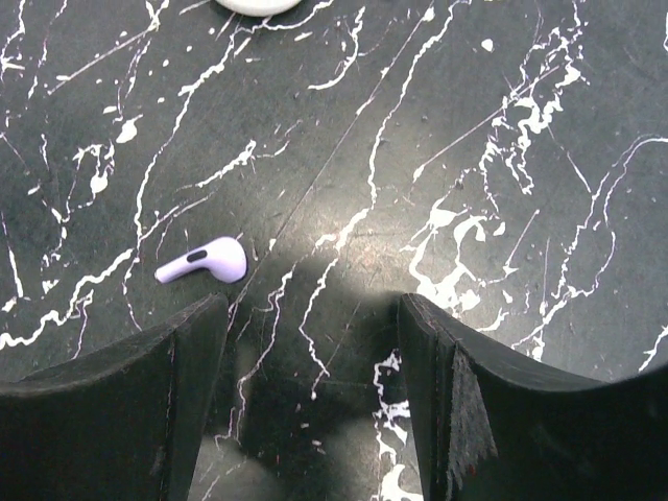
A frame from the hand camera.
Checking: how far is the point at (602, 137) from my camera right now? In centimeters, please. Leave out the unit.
16.7
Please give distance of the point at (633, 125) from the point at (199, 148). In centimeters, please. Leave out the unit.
17.6
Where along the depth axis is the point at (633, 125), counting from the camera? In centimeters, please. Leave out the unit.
16.8
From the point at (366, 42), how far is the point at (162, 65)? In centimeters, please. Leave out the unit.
8.0
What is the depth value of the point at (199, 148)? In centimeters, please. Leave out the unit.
15.6
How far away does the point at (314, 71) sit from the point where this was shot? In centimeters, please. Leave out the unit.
16.1
